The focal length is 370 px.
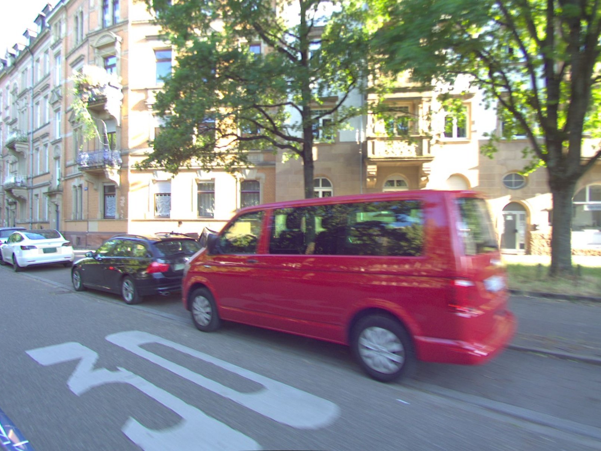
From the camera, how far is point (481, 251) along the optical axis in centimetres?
353

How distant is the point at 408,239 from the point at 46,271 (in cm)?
1435

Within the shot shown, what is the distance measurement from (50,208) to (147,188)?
1096 centimetres

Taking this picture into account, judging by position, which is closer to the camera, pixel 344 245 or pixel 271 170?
pixel 344 245

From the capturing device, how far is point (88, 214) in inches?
874

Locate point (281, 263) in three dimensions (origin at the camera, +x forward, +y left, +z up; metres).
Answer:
(4.63, 0.24, -0.46)

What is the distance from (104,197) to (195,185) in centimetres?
611

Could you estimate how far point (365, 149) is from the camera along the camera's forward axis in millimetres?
19385

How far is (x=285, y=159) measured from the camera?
689 inches

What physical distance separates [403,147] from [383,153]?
97 centimetres

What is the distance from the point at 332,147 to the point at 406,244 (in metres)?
16.5

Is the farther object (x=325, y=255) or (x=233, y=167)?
(x=233, y=167)

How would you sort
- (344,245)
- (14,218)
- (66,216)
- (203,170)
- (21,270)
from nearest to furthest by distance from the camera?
(344,245) → (21,270) → (203,170) → (66,216) → (14,218)

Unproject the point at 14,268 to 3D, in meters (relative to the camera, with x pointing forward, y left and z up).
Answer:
(12.96, 10.12, -1.47)

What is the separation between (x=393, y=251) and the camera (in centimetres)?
375

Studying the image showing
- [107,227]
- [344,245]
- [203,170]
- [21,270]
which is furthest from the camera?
[107,227]

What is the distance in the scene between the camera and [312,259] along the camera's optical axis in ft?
14.1

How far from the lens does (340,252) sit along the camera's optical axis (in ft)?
13.2

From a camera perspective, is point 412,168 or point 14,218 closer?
point 412,168

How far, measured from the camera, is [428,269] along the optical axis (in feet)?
11.6

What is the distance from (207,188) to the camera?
21101mm

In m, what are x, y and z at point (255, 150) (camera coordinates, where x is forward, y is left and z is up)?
(16.75, 2.02, 3.25)

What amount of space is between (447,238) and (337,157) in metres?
16.5
